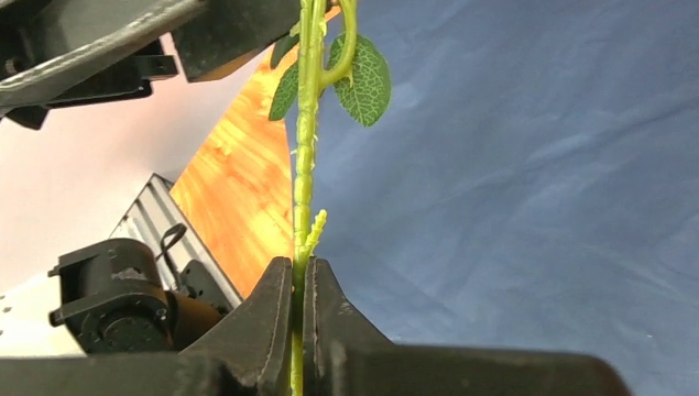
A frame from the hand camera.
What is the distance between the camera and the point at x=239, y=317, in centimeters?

9.2

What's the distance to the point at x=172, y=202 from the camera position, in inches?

23.1

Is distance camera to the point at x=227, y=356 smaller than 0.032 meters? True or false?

false

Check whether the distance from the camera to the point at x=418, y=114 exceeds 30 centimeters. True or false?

true

